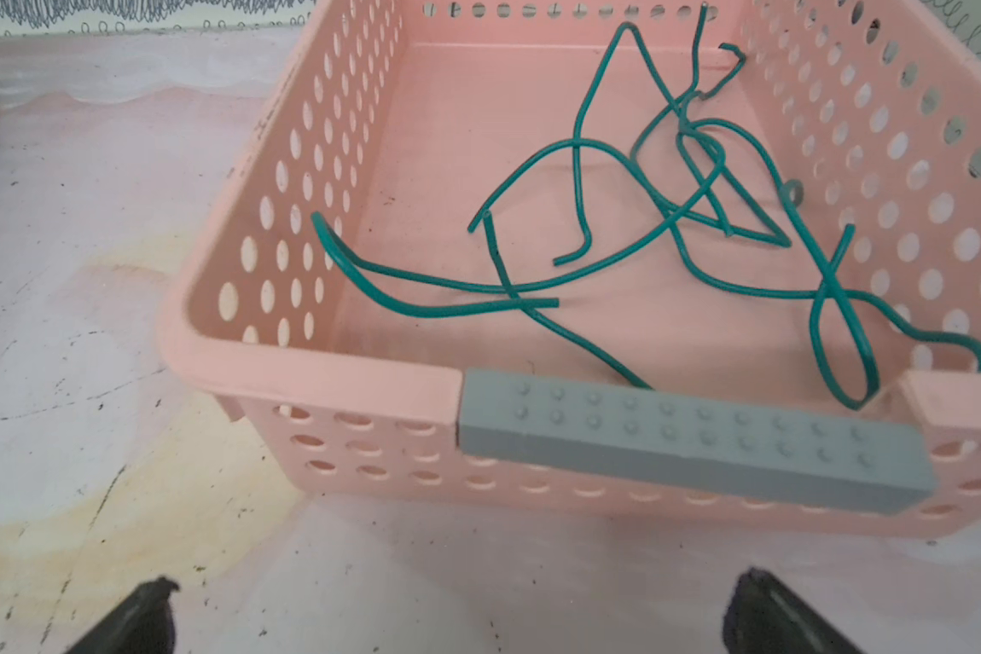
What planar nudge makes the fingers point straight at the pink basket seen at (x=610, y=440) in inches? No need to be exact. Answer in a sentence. You point straight at the pink basket seen at (x=610, y=440) after moving 1 inch to the right and 1 inch up.
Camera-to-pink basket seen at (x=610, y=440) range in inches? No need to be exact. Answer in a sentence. The range from the camera to the pink basket seen at (x=610, y=440) is 4 inches.
